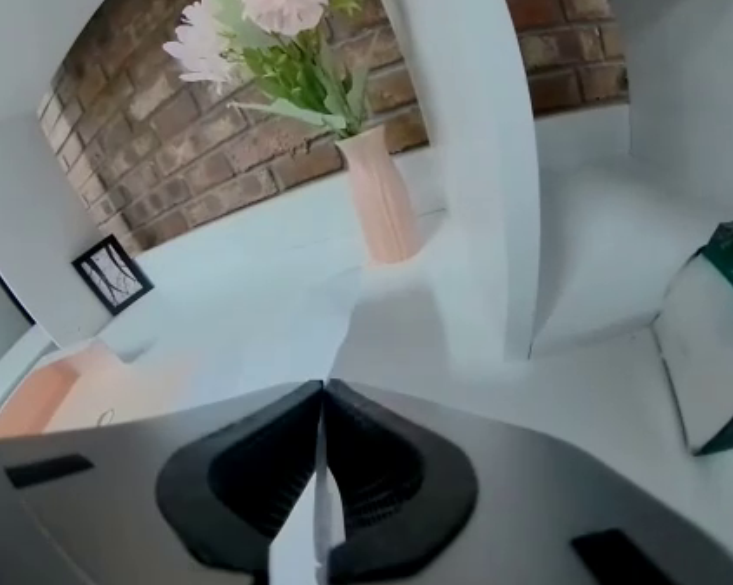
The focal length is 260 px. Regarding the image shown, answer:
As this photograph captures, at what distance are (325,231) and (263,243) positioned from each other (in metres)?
0.105

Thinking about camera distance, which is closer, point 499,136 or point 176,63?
point 499,136

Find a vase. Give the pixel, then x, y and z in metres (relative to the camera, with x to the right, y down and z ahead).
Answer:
(383, 193), at (0.016, -0.087, 0.221)

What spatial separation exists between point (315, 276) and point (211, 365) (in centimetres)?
14.6

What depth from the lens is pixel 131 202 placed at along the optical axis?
42.6 centimetres

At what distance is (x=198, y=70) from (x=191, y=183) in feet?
1.202

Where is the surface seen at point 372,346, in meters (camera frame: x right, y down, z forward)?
(0.005, 0.040, 0.195)

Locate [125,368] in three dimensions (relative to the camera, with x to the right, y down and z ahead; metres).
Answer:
(-0.310, 0.113, 0.259)

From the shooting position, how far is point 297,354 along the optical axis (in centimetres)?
21.0

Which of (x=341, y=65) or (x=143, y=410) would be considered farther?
(x=341, y=65)

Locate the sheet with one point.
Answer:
[301,566]

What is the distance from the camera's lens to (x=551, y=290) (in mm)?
166

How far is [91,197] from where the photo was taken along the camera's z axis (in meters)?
0.420

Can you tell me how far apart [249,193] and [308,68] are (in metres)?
0.313

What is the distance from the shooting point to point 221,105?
305mm

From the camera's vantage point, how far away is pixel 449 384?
15.6 centimetres

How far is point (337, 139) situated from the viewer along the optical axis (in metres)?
0.201

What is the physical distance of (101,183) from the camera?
395 mm

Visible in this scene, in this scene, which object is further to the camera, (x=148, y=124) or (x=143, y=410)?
(x=148, y=124)
